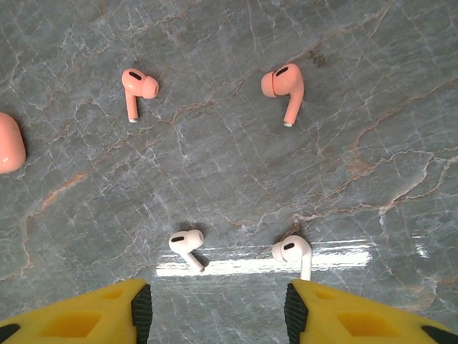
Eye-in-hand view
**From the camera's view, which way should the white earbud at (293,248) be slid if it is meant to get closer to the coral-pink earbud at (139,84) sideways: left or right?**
Left.

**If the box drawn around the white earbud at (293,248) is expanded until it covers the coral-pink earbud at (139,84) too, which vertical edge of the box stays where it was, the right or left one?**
Right.

